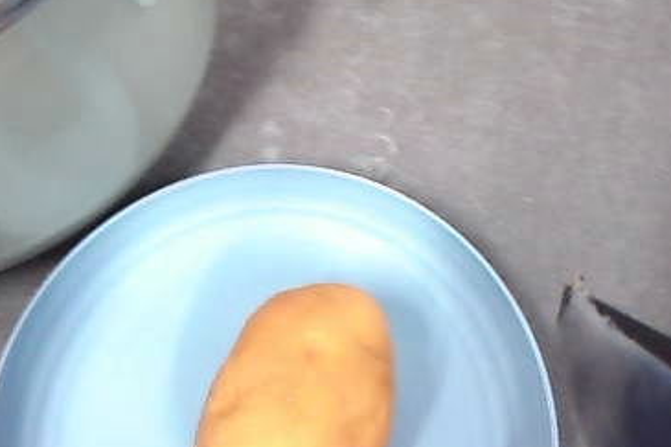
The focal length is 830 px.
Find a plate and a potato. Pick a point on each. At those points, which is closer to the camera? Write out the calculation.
Plate: pixel (109, 372), depth ≈ 32.5 cm
Potato: pixel (298, 409), depth ≈ 25.5 cm
Compare the depths: 25.5 < 32.5
Closer to the camera: potato
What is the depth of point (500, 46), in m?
0.387
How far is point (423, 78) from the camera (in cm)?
38.4
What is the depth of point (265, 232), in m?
0.344
